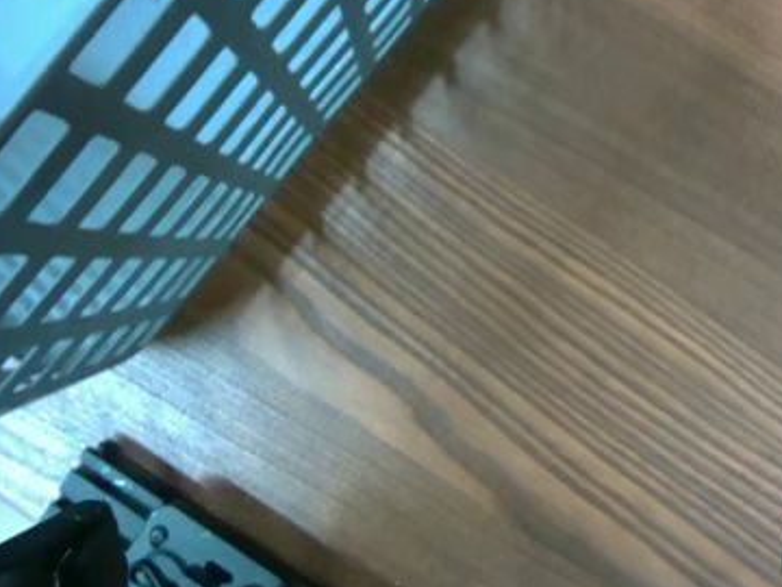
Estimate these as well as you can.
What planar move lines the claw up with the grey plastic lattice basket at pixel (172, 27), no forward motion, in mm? 65 to the left, 56 up
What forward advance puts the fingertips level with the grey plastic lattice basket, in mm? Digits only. 96
